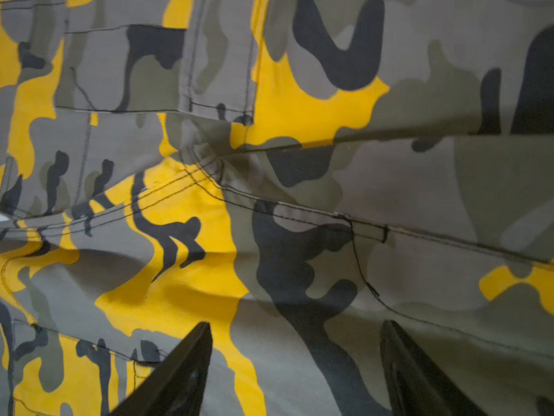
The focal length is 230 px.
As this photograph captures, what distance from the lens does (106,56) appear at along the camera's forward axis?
0.201 metres

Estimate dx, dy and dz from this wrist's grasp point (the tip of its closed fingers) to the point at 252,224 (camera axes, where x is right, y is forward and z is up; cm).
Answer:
(-2.1, 5.5, 3.9)

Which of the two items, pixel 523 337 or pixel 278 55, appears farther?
pixel 278 55

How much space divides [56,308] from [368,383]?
0.229 meters

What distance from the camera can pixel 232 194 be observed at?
0.149 meters

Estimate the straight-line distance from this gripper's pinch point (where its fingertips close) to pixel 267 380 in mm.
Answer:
77

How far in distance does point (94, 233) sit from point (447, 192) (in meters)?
0.248

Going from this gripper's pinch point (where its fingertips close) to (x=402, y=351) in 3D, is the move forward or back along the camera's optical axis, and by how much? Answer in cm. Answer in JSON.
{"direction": "back", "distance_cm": 2.2}

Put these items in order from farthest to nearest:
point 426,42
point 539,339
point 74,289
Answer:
point 74,289
point 426,42
point 539,339

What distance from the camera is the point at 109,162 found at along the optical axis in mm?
195

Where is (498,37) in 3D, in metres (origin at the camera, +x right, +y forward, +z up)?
(0.128, 0.122, 0.092)

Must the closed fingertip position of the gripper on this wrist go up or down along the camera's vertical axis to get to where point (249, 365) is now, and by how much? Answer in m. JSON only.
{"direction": "down", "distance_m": 0.046}

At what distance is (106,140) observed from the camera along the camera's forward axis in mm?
197

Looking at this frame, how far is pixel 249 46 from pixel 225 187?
9.5 cm

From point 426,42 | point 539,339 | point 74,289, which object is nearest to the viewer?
point 539,339

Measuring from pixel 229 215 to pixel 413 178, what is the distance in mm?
112

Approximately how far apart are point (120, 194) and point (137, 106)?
2.59 inches

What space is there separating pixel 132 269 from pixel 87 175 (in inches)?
3.32

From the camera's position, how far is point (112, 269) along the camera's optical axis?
0.186 m

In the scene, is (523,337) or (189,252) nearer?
(523,337)

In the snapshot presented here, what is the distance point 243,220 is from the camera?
0.151m

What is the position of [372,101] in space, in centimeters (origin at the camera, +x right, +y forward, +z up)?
(6.0, 14.0, 6.2)

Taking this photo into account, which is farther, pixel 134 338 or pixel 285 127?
pixel 134 338

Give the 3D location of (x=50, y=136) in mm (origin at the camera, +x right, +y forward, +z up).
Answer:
(-196, 217, 58)

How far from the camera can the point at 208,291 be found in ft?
0.532

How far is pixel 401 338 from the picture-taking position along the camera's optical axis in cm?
7.7

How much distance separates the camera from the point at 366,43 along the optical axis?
0.142 m
